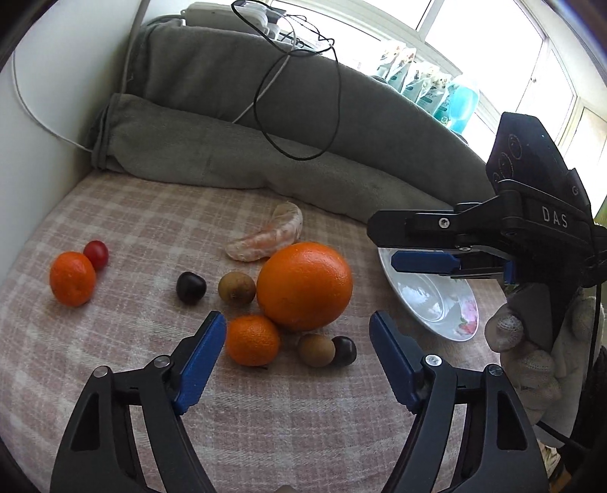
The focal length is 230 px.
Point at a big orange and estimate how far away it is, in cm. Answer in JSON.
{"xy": [304, 284], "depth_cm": 14.5}
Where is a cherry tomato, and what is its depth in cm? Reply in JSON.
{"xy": [98, 259], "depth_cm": 13.5}
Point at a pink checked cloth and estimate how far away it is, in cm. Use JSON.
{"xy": [291, 423], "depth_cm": 12.3}
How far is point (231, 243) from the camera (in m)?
0.206
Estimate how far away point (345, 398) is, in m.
0.148
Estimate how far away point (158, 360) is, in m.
0.068
